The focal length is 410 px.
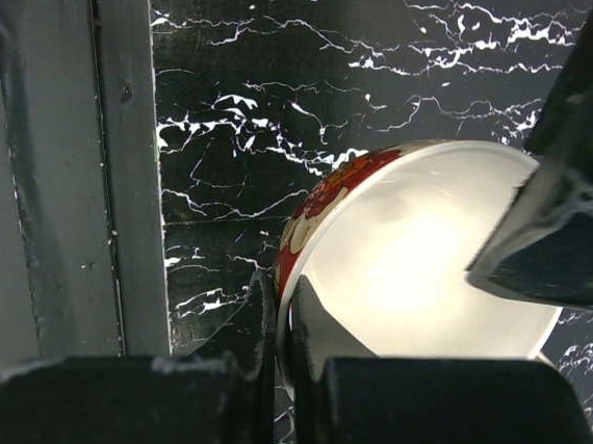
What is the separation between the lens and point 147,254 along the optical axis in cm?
34.4

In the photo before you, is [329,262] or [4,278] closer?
[329,262]

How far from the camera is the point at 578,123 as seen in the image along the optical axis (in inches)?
2.42

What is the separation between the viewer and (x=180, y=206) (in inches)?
13.56

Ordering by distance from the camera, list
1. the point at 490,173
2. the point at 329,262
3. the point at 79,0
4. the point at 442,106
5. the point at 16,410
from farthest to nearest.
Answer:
the point at 442,106 → the point at 79,0 → the point at 329,262 → the point at 490,173 → the point at 16,410

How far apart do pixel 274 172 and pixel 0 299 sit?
239mm

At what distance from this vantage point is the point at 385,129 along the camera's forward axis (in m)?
0.41

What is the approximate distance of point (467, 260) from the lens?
177 mm

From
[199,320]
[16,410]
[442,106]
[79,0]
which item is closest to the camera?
[16,410]

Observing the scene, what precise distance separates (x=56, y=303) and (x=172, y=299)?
3.54 inches

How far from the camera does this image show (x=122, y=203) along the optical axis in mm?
328

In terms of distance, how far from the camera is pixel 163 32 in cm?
31.5

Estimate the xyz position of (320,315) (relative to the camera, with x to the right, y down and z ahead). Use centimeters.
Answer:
(0.6, 2.3, 9.9)

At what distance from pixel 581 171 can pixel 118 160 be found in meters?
0.32

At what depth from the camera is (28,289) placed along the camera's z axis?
1.010 ft

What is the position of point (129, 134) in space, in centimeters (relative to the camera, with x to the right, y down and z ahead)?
(-13.2, -6.9, 32.1)

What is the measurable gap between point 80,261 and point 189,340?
118 mm

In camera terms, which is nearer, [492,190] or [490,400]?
[490,400]

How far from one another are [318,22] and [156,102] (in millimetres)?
159

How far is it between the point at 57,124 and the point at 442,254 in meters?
0.28

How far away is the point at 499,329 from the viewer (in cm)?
17.1

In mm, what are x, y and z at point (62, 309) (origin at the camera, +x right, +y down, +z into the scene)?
(-188, 70, 321)

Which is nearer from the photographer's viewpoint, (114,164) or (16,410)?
(16,410)
